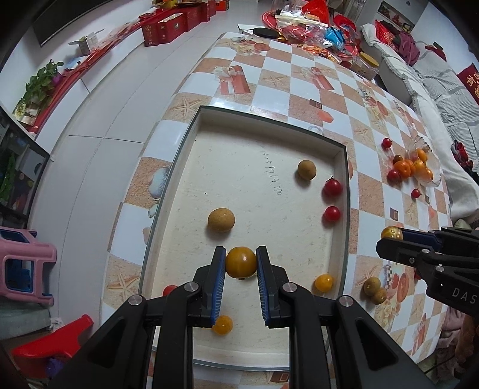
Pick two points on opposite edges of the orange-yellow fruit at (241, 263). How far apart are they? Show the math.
Physical size ≈ 2.2 cm
Endpoints: (241, 246), (241, 279)
Apparent size = 279 - 246 = 33 px
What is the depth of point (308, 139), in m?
0.232
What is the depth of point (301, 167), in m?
0.218
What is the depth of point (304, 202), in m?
0.222
